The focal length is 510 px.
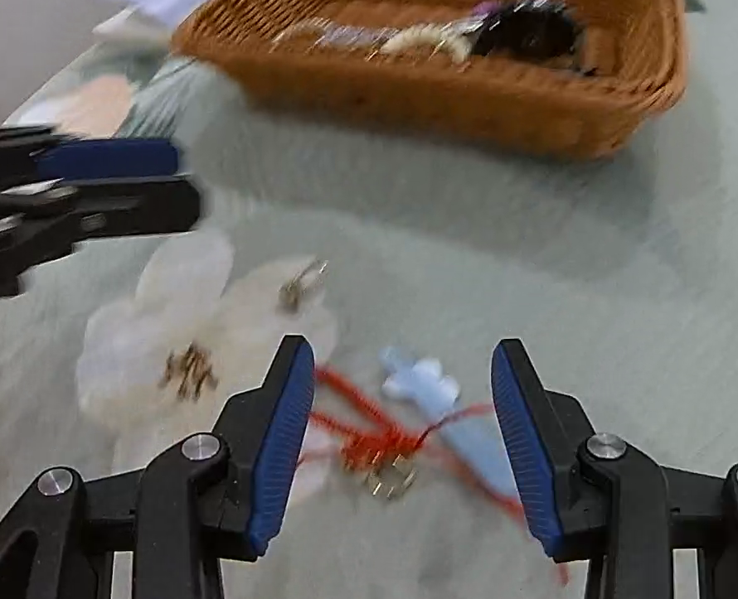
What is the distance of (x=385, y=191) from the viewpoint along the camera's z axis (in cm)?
24.6

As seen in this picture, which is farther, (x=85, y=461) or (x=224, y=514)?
(x=85, y=461)

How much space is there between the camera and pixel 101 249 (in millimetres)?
261

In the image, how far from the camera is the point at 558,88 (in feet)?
0.58

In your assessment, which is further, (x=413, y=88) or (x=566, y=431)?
(x=413, y=88)

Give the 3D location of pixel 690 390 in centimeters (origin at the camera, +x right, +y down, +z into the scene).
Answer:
(12.0, 3.9, 16.4)

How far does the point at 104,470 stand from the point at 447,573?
0.14 m

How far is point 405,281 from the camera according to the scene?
0.708 feet

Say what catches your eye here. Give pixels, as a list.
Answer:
- wicker basket (447,100)

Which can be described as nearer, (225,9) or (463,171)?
(463,171)

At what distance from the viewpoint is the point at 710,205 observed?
0.673 feet

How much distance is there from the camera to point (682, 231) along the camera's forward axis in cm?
20.1

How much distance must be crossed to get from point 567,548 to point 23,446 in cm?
24.2

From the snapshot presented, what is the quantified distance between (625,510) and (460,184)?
19.7 centimetres

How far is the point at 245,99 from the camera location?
31.4 cm

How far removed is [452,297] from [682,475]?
0.14 meters

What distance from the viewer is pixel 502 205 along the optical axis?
22.7cm

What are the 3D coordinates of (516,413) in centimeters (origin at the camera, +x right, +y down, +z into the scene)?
(2.8, 2.3, 9.5)
